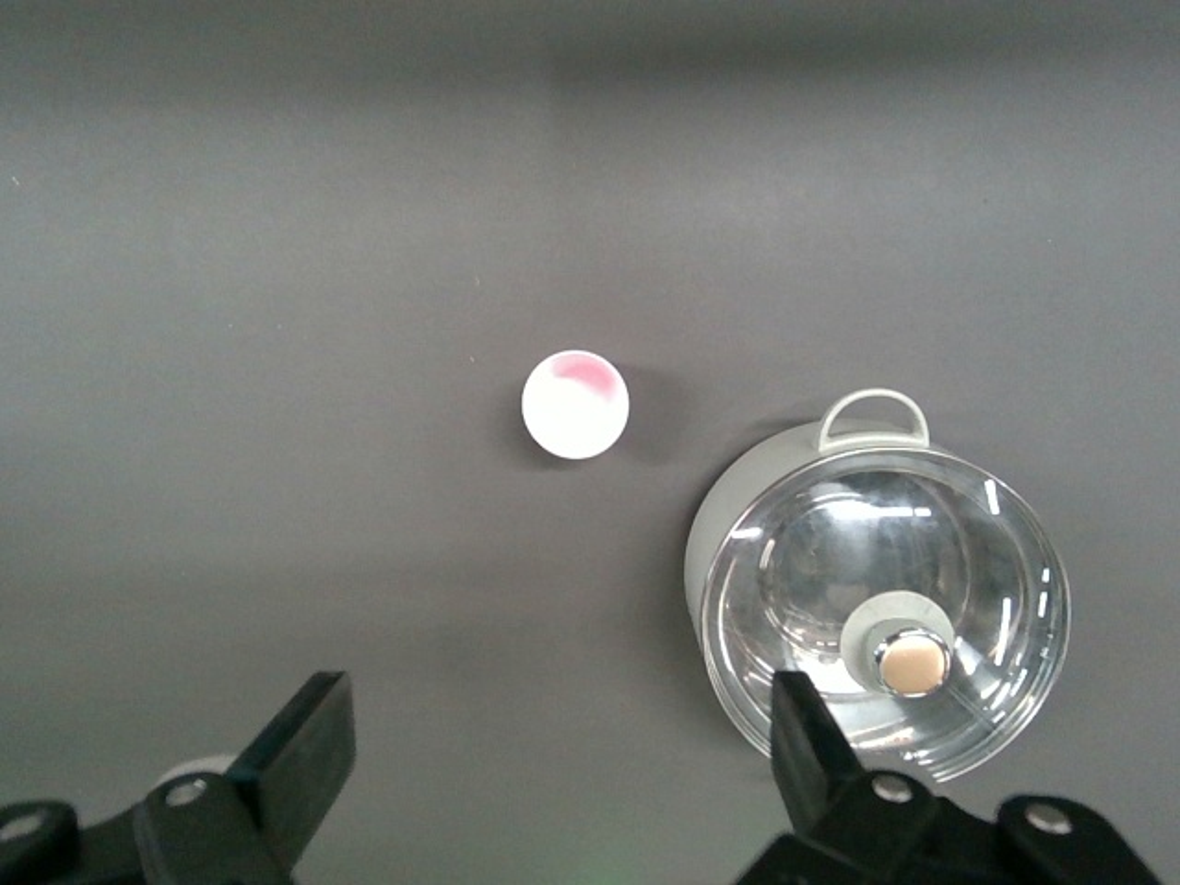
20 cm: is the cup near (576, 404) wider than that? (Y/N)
N
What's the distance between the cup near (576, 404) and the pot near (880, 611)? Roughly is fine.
Approximately 26 cm
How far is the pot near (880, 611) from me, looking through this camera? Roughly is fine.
Approximately 43 cm
